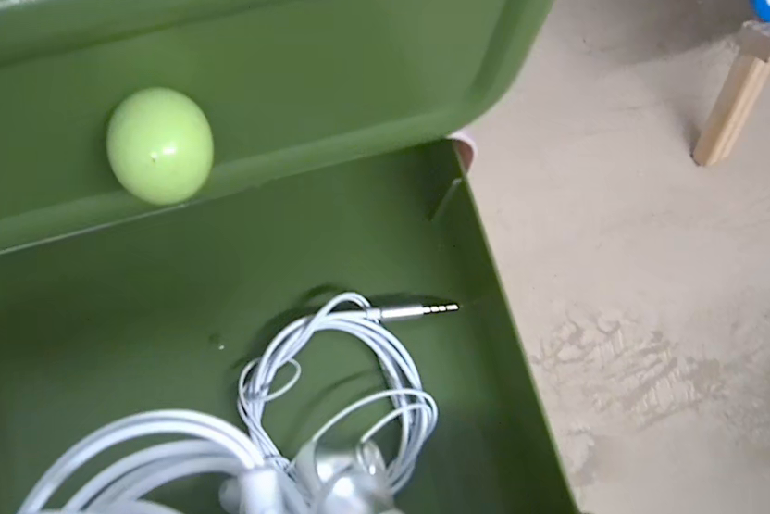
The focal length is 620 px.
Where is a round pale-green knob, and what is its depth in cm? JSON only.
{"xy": [157, 136], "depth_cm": 12.4}
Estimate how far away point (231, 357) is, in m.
0.23
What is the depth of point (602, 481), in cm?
30.1
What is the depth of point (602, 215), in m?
0.35
